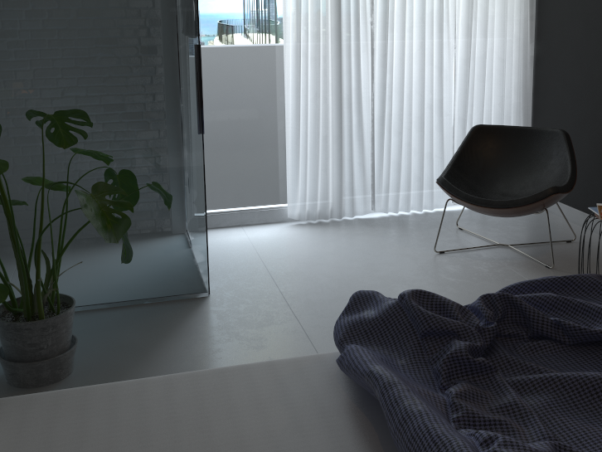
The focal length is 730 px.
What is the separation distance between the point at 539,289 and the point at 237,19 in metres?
3.15

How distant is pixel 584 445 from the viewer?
1586 mm

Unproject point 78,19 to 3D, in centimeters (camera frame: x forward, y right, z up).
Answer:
(330, -102, 94)

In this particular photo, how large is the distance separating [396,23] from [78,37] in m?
2.32

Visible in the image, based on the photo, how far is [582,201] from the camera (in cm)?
478

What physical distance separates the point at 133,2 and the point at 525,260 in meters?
2.56

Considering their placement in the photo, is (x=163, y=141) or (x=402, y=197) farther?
(x=402, y=197)

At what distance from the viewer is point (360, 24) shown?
4.79 m

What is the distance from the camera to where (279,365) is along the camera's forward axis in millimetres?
2116

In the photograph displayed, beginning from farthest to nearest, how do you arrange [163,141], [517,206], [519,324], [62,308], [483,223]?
[483,223]
[517,206]
[163,141]
[62,308]
[519,324]

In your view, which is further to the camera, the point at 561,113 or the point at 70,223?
the point at 561,113

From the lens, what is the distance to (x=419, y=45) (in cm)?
489

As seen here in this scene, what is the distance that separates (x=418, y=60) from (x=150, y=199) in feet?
7.44

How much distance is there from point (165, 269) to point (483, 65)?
2.70 m

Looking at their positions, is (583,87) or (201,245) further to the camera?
(583,87)

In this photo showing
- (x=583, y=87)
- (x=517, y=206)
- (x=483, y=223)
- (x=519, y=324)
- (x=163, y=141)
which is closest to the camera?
(x=519, y=324)

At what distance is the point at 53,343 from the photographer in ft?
9.62

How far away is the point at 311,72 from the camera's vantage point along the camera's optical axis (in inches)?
189

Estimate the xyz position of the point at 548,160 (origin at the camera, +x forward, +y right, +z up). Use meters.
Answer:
(4.45, 1.52, 0.40)

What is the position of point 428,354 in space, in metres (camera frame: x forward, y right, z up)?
(1.88, 0.32, -0.32)

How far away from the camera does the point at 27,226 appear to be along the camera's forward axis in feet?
11.5

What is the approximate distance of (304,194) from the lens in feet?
16.3

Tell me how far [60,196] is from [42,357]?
87cm
